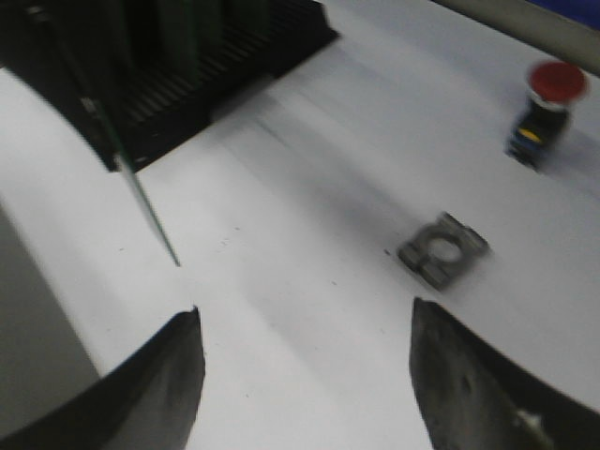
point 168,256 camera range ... 14.5 inches.
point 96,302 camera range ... 13.8 inches.
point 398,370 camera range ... 11.9 inches.
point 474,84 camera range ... 17.5 inches.
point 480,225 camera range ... 14.1 inches.
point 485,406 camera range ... 3.0 inches.
